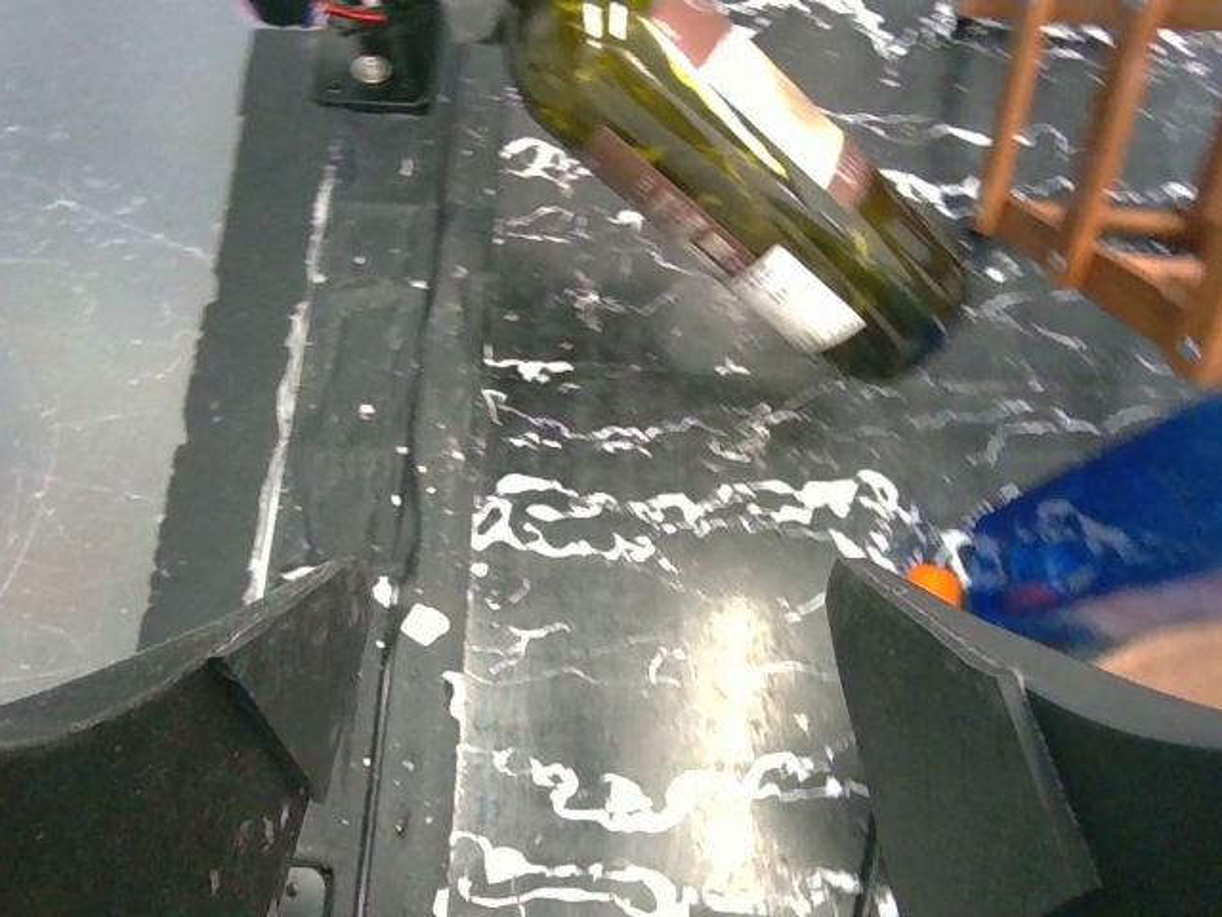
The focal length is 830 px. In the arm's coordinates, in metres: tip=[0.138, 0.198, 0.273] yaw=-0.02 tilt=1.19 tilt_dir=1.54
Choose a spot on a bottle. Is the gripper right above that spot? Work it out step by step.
Bottle: pixel (650, 85)
Where the gripper would land: (576, 678)
Error right in the image ≈ 0.021 m
Error up in the image ≈ 0.186 m
Image right, in the arm's axes = (cos(yaw), sin(yaw)) = (cos(-0.02), sin(-0.02)) = (1.000, -0.020)
Image up, in the arm's axes = (-sin(yaw), cos(yaw)) = (0.020, 1.000)
Move = error right · image right + error up · image up = 0.021 · (1.000, -0.020) + 0.186 · (0.020, 1.000) = (0.025, 0.186) m
New position = tip + move = (0.138, 0.198) + (0.025, 0.186) = (0.163, 0.384) m
Length of the move = √(0.025² + 0.186²) = 0.188 m
Lined up (within 0.02 m)? 0.188 ≥ 0.02, so no
